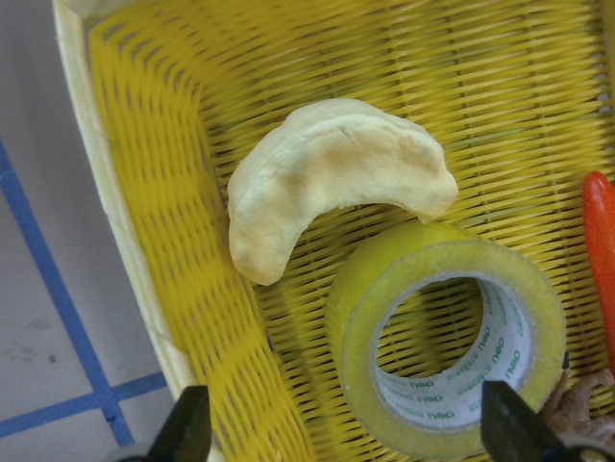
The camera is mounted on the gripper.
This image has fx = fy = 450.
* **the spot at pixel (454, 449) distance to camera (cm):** 22.3
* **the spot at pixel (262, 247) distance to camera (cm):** 21.5
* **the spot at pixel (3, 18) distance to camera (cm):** 21.8
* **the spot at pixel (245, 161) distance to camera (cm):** 20.6
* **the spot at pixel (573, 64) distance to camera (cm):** 23.5
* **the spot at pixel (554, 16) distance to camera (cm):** 23.0
